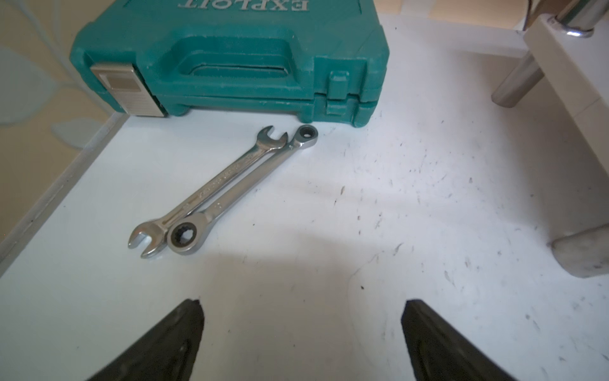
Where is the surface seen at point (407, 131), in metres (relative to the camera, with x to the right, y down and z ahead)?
(0.098, -0.052, 0.200)

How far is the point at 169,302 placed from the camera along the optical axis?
0.417ft

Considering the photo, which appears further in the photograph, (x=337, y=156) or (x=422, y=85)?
(x=422, y=85)

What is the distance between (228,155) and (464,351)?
0.177 metres

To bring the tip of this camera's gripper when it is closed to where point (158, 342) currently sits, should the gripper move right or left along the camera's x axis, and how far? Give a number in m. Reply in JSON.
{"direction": "left", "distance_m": 0.048}

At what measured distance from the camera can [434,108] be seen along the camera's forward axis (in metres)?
0.217

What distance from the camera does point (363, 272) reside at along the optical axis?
0.138 m

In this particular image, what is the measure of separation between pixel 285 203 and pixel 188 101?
0.114m

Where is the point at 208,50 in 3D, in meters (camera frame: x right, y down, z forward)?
(-0.081, -0.111, 0.181)

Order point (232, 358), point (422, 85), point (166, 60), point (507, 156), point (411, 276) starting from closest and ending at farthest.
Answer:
point (232, 358) < point (411, 276) < point (166, 60) < point (507, 156) < point (422, 85)

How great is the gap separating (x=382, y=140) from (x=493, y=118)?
0.402ft

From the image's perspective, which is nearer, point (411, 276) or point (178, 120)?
point (411, 276)

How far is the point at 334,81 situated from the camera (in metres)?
0.157

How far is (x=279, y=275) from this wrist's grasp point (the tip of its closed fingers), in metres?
0.044

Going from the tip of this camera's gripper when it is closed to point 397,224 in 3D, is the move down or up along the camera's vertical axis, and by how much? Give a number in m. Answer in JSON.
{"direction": "up", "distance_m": 0.027}

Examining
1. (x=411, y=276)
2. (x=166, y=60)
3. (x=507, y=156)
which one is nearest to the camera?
(x=411, y=276)

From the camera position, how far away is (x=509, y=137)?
0.200 metres

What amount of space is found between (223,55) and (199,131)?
6.4cm

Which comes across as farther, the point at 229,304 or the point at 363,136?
the point at 363,136

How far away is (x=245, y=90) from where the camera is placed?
0.165 metres

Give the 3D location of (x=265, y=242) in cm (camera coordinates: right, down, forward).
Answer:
(-2.6, 3.4, 14.6)

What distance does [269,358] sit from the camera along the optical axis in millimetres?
115

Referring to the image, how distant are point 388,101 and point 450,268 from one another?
0.513ft

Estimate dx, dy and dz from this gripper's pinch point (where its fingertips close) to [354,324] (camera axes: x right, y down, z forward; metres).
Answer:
(0.030, 0.023, 0.029)

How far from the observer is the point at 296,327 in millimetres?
123

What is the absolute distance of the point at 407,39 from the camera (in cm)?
28.0

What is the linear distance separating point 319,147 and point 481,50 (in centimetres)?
26.8
